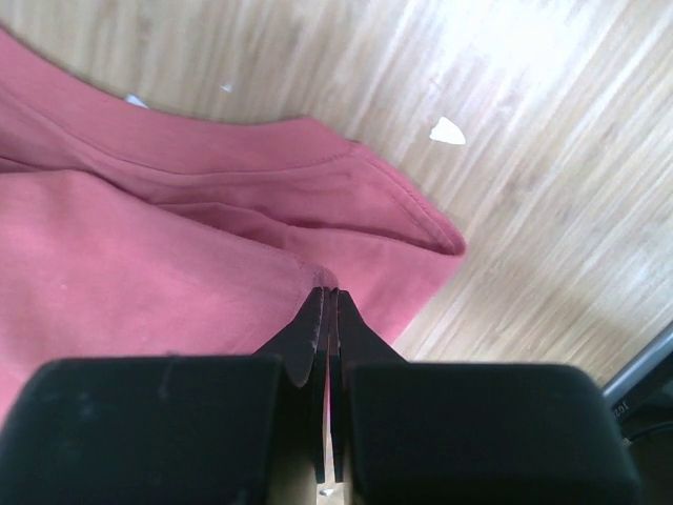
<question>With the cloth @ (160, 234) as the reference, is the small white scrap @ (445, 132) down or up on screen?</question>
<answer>up</answer>
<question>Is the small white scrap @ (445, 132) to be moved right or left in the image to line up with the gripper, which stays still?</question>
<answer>left</answer>
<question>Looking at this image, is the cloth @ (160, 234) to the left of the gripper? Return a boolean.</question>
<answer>true</answer>
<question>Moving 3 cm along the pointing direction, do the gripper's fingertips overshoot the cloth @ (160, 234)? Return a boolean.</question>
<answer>false</answer>
